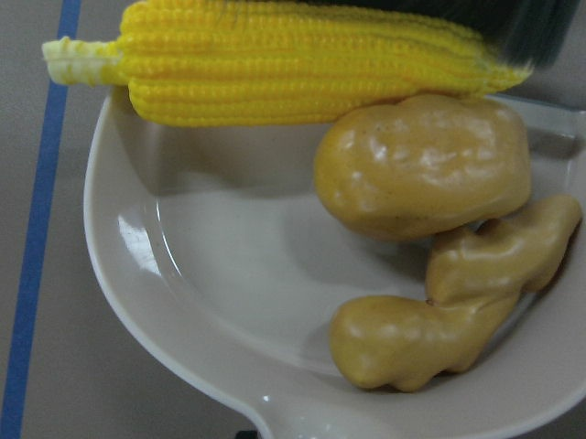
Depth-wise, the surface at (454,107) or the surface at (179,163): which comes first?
The surface at (454,107).
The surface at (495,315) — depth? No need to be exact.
17 centimeters.
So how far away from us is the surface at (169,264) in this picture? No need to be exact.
20 centimeters.
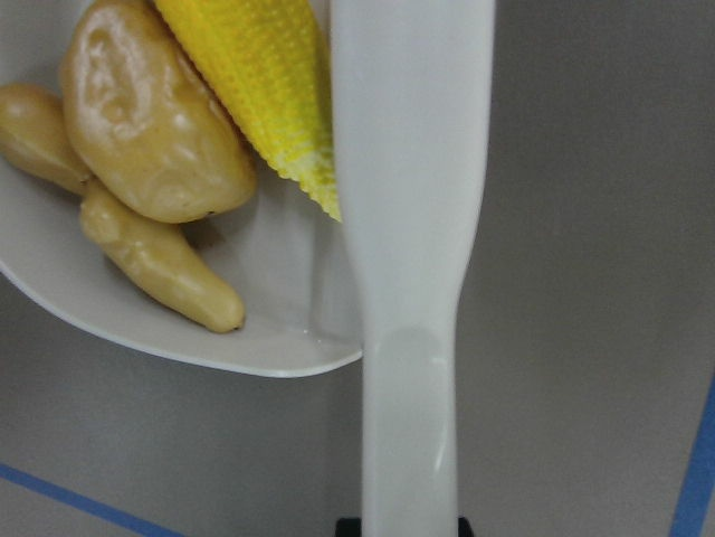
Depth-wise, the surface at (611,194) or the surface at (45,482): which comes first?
The surface at (611,194).
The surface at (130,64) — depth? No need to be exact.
19 centimeters.
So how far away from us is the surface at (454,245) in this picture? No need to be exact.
12 centimeters.
